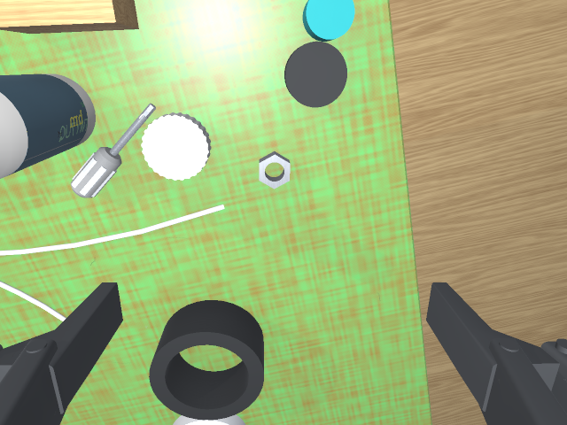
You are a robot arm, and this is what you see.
How far do the arm's fingertips sit from point (62, 8)?
[A] 23.0cm
[B] 39.9cm

A

The cylinder at (328, 19), left or right of the fingertips, and how much?
[A] left by 3.7cm
[B] right by 3.7cm

B

sideways offset the roll of tape at (204, 385) vs gripper
[A] left by 7.5cm
[B] right by 7.5cm

A

How long is a straight line from the fingertips to the nut at (279, 179)?
[A] 13.1cm
[B] 19.5cm

B

Align with point (260, 24): left or right?
[A] left
[B] right

A

